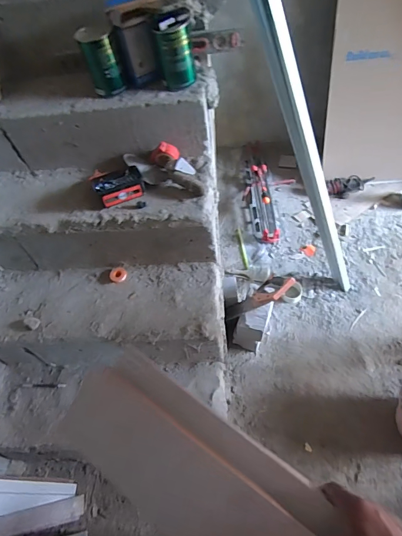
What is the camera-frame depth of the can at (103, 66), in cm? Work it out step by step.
Edge pixels: (89, 26), (116, 95)
Physical span across the line of sight ≈ 20.8 cm
Span in the image = √((116 - 89)² + (95 - 26)²) = 74 px
Focal length ≈ 350 px
Depth = focal length · physical span / span in the image = 350 · 20.8 / 74 = 98.4 cm
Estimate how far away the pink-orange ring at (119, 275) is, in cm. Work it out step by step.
Edge pixels: (108, 275), (127, 275)
Physical span across the line of sight ≈ 6.3 cm
Span in the image = 127 - 108 = 19 px
Depth = focal length · physical span / span in the image = 350 · 6.3 / 19 = 116.1 cm
